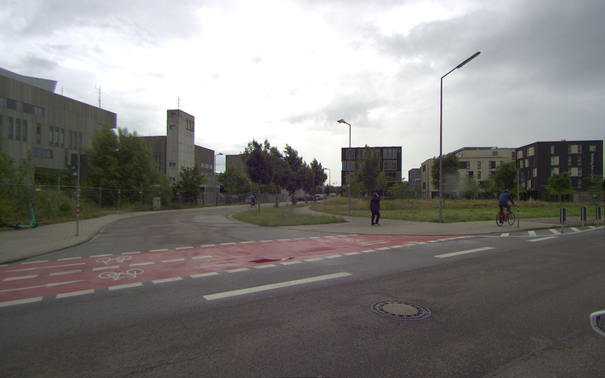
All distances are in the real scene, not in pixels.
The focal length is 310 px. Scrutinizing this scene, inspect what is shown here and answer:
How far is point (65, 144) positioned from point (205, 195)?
4501 centimetres

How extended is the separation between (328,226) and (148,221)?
10.1 metres

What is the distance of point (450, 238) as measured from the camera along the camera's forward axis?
11154 mm

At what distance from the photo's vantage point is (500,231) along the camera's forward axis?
13.5 m

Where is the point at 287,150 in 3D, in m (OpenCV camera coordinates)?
(-2.71, -6.05, 47.67)

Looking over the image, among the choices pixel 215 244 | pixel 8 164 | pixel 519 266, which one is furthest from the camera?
pixel 8 164

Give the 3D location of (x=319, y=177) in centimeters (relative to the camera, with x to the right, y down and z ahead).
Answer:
(333, -281, 6747)

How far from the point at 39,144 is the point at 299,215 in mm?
74858

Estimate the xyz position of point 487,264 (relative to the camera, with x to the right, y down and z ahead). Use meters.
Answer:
(4.09, 1.56, 6.94)

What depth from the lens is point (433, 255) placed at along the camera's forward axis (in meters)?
7.83

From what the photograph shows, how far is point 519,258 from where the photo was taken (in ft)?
25.2

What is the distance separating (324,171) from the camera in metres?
69.8

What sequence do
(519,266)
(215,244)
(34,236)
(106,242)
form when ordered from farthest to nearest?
1. (34,236)
2. (106,242)
3. (215,244)
4. (519,266)

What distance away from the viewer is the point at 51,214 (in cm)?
1822

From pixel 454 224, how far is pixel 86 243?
16.1m

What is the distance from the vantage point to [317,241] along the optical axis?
33.5 ft

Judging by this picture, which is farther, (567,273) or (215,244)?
(215,244)

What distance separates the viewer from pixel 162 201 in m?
34.1

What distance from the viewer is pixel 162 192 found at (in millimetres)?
34044

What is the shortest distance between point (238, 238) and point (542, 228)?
47.4 ft

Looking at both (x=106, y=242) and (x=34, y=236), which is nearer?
(x=106, y=242)

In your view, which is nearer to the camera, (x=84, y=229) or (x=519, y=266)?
(x=519, y=266)

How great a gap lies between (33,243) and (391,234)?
12364 millimetres
